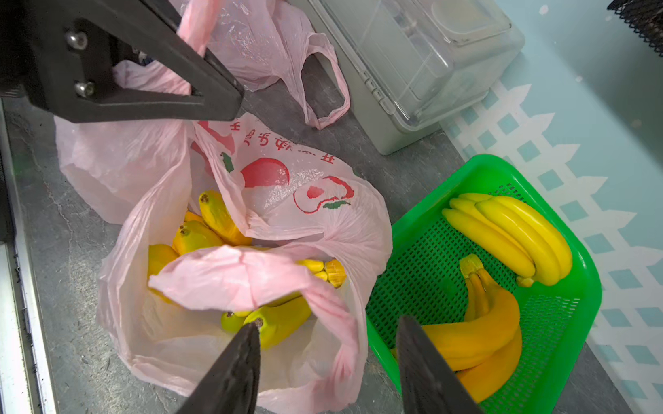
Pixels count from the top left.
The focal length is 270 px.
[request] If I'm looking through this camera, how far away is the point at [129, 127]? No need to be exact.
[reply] roughly 0.14 m
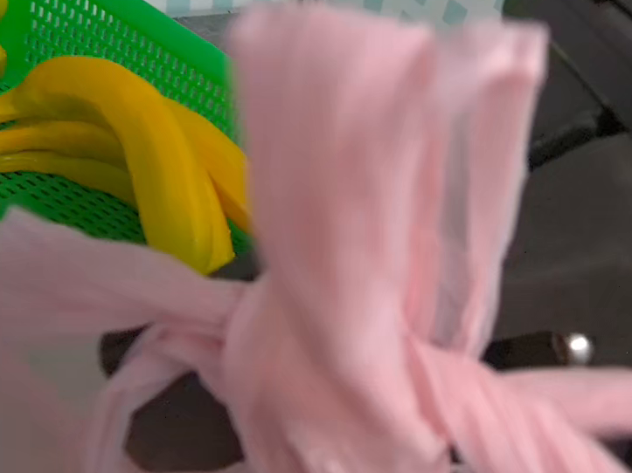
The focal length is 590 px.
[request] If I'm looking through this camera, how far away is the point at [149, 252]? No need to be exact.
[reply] roughly 0.09 m
